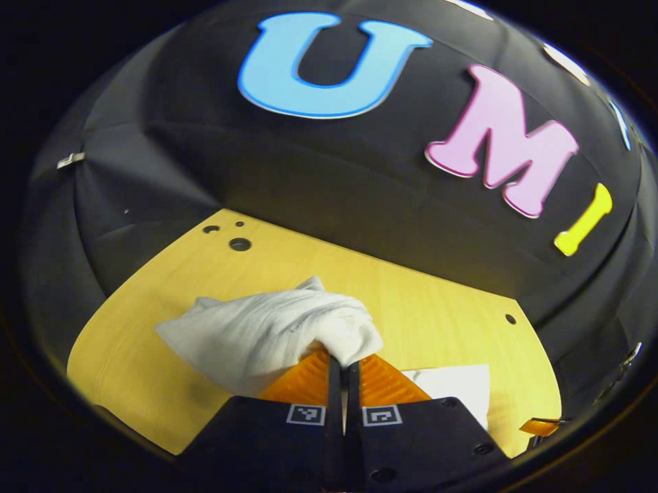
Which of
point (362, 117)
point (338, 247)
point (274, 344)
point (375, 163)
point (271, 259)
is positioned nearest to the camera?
point (274, 344)

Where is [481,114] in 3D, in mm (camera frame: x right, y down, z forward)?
(270, -278, 255)

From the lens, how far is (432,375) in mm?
286

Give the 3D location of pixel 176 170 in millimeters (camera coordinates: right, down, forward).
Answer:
(-420, -233, 458)

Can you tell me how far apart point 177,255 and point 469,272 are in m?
0.751

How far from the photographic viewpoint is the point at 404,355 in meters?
0.331

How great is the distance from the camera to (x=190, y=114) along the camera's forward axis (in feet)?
1.095

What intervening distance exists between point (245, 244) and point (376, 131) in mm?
404

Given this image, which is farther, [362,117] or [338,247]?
[338,247]

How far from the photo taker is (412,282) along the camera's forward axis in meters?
0.545

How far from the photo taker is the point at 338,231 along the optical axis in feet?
1.823

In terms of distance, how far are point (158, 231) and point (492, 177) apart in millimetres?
861

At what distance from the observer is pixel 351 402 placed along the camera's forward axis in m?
0.071

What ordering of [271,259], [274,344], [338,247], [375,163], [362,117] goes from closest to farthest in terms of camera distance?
[274,344] → [362,117] → [375,163] → [271,259] → [338,247]

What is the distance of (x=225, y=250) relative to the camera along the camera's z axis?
0.465m

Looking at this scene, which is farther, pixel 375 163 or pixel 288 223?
pixel 288 223

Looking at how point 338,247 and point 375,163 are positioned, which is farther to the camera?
point 338,247

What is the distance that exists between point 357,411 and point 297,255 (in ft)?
1.554

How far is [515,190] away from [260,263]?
1.960 feet

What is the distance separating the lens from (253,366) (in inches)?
4.83

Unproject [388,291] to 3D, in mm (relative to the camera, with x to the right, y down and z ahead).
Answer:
(140, 120, 489)

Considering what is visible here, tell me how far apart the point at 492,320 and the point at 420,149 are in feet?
1.801

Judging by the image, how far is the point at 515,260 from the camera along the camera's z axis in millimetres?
459
